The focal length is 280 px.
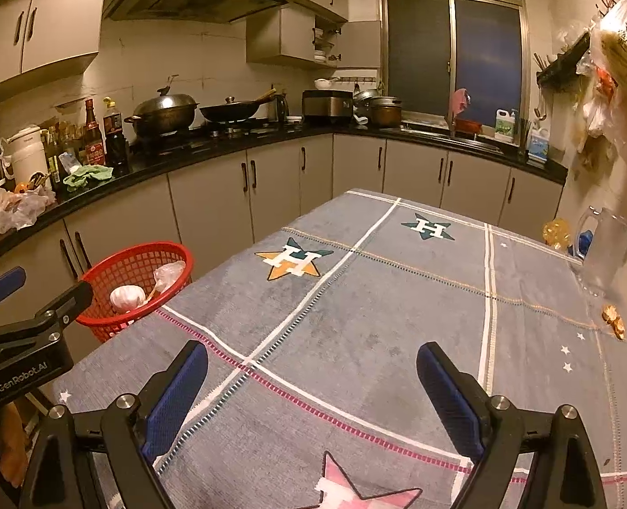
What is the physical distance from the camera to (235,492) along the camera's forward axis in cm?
12.9

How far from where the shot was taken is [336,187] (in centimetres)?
181.2

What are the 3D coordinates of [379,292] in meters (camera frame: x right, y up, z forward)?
(0.079, -0.046, 0.325)

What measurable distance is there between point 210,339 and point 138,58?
1.46 meters

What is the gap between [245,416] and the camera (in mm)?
185

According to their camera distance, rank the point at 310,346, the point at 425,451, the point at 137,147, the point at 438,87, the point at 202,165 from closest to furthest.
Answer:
the point at 425,451 < the point at 310,346 < the point at 202,165 < the point at 137,147 < the point at 438,87

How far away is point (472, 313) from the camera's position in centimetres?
29.0

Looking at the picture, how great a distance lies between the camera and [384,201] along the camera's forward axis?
0.59m

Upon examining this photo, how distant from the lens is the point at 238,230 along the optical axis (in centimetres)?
121.4

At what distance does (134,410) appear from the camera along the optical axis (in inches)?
2.39

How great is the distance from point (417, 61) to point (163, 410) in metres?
2.32

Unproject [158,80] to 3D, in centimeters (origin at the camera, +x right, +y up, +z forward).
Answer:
(-79.7, 91.3, 105.3)

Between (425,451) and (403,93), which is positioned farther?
(403,93)

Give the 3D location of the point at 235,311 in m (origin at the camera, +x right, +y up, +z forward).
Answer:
(-0.085, -0.061, 0.289)

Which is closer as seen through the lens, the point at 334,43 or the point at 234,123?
the point at 234,123

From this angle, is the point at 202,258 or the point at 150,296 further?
the point at 202,258

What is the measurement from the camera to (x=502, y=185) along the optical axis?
1210 mm

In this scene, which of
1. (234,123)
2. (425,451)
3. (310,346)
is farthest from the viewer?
(234,123)

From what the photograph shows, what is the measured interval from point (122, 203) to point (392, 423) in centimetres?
89.0

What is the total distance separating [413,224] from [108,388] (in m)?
0.53

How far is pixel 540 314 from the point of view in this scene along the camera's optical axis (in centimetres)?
27.7

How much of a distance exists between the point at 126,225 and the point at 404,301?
83.7 centimetres

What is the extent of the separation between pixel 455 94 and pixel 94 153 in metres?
1.94
